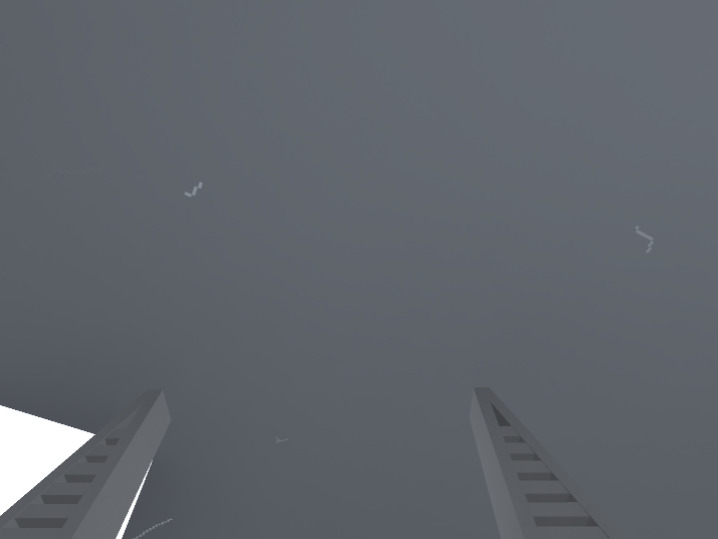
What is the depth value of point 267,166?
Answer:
The camera is 0.089 meters from point 267,166.
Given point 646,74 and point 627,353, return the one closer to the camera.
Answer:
Point 646,74 is in front.
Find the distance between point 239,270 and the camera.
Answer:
Around 0.099 meters.
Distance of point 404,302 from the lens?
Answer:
Somewhere near 0.103 meters.
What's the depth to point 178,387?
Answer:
Around 0.114 meters.
